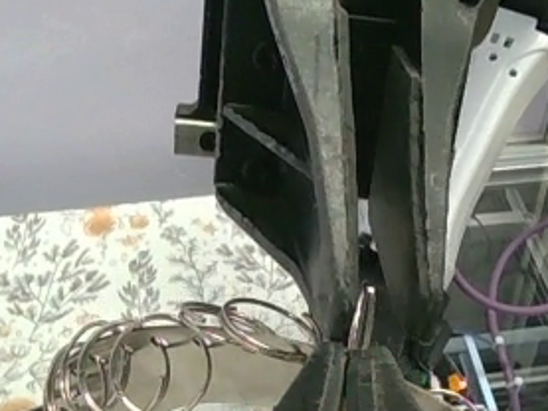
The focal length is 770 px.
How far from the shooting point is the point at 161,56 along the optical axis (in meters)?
0.75

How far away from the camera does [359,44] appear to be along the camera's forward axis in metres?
0.18

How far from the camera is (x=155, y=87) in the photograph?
0.77 metres

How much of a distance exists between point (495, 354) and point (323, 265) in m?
0.52

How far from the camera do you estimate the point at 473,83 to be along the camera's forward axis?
1.696 feet

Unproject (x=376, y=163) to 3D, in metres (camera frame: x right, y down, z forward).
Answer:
(0.024, -0.010, 0.179)

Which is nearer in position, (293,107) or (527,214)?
(293,107)

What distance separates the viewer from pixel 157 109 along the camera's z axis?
788 mm

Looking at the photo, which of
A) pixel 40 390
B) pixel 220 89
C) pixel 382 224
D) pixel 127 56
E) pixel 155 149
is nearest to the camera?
pixel 382 224

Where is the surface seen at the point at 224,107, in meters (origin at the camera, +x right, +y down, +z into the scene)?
(-0.012, -0.024, 0.197)

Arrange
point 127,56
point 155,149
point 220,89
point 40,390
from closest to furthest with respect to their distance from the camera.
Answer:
point 220,89, point 40,390, point 127,56, point 155,149

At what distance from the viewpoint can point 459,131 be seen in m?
0.51

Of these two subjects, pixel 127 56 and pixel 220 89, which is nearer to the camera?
pixel 220 89

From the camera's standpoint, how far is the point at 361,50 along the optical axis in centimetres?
18.5

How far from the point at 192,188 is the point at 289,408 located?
754 mm

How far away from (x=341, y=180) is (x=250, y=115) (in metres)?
0.05

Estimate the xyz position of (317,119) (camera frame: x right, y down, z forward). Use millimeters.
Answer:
(9, -17, 153)

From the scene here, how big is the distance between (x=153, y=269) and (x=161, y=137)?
0.506ft

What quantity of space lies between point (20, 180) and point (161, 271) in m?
0.21

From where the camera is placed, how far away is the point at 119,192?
849 millimetres

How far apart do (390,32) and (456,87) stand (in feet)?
0.09

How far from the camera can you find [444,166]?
6.08 inches
